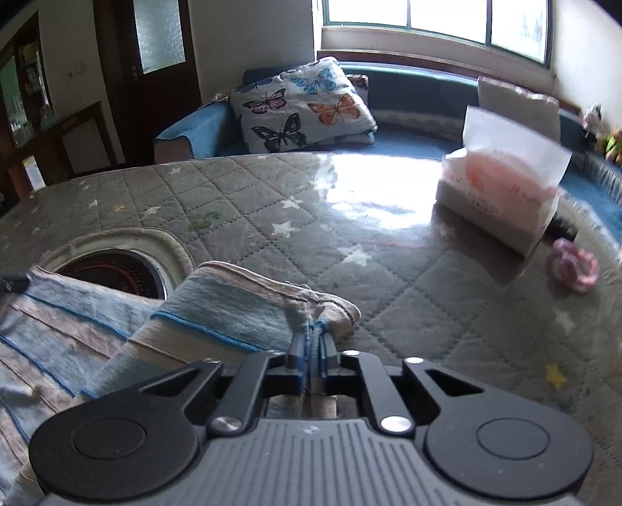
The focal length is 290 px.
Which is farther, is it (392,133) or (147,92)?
(147,92)

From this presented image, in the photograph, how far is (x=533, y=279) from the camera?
20.4cm

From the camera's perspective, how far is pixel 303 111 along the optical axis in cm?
118.7

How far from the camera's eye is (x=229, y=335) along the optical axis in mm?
154

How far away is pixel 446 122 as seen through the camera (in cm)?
137.3

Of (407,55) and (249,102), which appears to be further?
(407,55)

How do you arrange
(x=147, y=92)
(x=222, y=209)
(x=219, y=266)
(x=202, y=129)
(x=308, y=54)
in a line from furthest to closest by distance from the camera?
(x=147, y=92) > (x=308, y=54) > (x=202, y=129) > (x=222, y=209) > (x=219, y=266)

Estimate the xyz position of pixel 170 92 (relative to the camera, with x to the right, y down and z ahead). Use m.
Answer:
(-1.069, -1.340, 1.693)

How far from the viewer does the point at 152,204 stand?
0.32 metres

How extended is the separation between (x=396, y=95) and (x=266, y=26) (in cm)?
89.8

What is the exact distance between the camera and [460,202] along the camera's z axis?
0.852 ft

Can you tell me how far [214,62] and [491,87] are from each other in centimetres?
169.1

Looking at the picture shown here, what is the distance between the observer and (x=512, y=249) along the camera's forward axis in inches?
9.20

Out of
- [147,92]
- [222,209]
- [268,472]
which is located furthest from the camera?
[147,92]

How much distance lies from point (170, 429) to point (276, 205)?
0.879ft

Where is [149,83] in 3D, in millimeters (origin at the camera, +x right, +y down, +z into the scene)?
(-1288, -1478, 1669)

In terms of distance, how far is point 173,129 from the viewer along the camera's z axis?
106.4 cm

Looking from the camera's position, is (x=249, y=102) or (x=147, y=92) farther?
(x=147, y=92)

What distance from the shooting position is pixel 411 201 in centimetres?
29.5

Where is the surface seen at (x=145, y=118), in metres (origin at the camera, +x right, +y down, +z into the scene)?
(-1.362, -1.250, 1.852)

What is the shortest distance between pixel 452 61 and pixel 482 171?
2.18 m

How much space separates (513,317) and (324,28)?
2.38m

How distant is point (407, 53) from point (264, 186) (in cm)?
214.1
